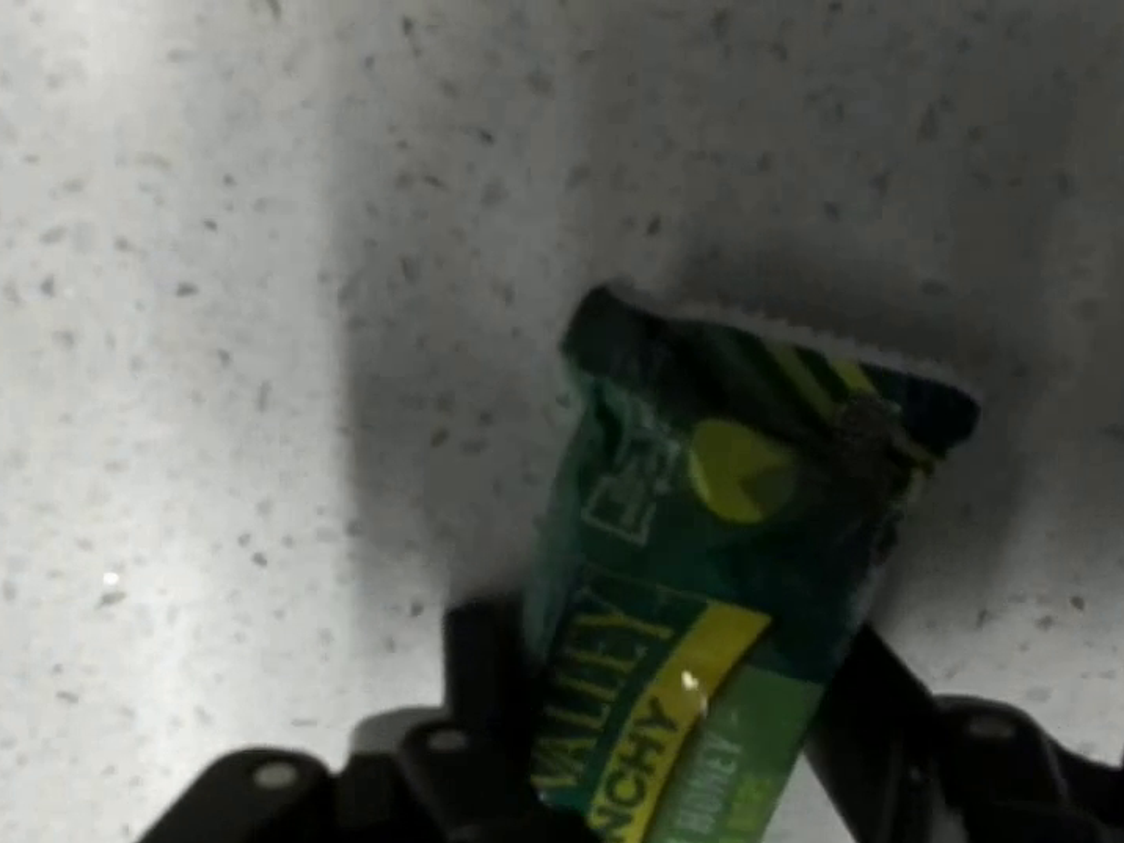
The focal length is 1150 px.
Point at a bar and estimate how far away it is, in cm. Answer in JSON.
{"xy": [683, 627], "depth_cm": 14.1}
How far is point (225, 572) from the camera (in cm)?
16.6
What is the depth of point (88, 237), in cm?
15.0
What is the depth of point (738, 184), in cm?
14.8
